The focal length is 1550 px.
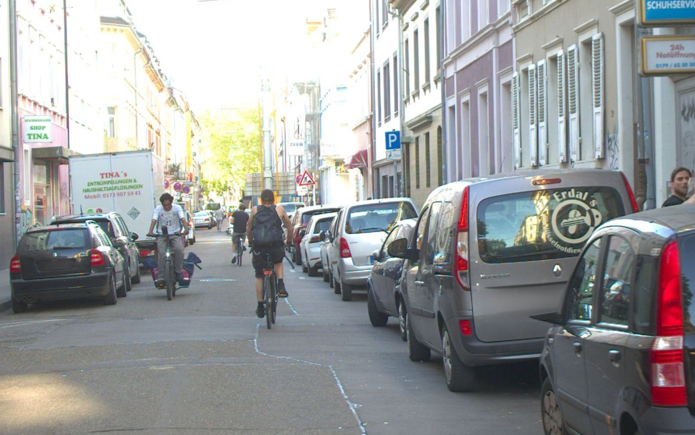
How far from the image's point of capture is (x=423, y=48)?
162ft

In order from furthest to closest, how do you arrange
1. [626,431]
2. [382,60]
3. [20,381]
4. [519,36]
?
[382,60] > [519,36] > [20,381] > [626,431]

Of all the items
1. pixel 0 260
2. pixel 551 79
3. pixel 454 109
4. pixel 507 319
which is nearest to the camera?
pixel 507 319

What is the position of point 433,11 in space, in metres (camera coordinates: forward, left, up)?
(46.38, -2.57, 6.09)

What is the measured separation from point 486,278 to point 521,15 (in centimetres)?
1890

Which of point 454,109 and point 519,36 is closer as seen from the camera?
point 519,36

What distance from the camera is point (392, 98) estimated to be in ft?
199

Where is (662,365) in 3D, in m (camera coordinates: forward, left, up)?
(6.69, -1.35, -0.63)

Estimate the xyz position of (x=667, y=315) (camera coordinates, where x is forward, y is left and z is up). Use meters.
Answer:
(6.69, -1.38, -0.42)

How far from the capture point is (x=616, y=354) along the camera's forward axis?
24.6ft

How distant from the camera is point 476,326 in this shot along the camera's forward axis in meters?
12.4

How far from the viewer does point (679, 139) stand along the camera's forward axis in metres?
19.7

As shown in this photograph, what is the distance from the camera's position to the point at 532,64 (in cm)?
3015

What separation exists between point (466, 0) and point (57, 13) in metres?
17.5

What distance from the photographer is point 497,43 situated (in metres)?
34.1

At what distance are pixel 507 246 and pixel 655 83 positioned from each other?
27.9 feet

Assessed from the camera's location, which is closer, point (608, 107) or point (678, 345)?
point (678, 345)

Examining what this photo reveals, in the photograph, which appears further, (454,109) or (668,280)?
(454,109)

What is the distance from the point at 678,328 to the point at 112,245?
19.5 metres

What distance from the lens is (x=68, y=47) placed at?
5435 centimetres

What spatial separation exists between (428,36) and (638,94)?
26461 mm

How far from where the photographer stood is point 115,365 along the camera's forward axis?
15.2 meters

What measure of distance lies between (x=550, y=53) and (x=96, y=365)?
49.1 ft
